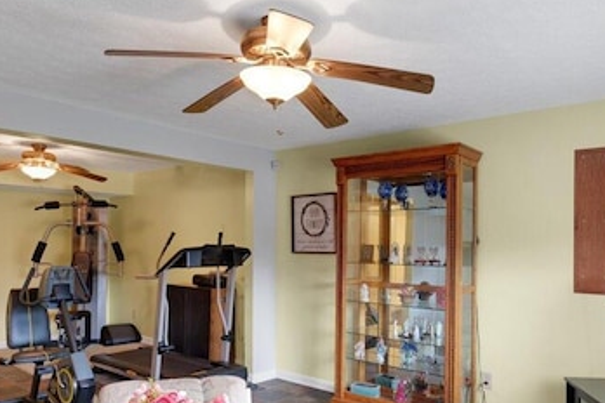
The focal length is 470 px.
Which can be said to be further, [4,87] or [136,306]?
[136,306]

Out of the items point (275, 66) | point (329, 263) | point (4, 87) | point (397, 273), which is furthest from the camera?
point (329, 263)

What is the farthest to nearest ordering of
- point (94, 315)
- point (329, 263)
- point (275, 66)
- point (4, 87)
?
point (94, 315) > point (329, 263) > point (4, 87) > point (275, 66)

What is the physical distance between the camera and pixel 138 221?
6.93 meters

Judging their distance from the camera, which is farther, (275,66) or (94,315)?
(94,315)

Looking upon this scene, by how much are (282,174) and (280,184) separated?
11cm

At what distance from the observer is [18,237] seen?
6567 millimetres

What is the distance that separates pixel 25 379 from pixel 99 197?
2905mm

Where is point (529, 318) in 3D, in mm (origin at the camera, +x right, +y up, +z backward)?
(1612, -838, -3199)

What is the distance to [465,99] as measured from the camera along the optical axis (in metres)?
3.17

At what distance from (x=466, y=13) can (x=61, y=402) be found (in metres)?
3.75

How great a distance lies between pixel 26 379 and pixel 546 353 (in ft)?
15.9

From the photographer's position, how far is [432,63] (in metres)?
2.56

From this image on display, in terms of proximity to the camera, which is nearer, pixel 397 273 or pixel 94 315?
pixel 397 273

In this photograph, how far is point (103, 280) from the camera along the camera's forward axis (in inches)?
271

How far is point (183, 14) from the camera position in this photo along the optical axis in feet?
6.96

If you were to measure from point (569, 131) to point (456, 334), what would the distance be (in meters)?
1.58

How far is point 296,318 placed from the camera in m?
4.70

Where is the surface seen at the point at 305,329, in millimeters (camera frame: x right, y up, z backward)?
(38, -1294, -4618)

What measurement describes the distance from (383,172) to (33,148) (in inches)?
130

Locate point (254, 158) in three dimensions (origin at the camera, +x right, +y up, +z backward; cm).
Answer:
(-46, 40, -478)

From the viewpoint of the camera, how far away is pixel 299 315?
184 inches

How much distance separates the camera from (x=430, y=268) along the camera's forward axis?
3541 millimetres
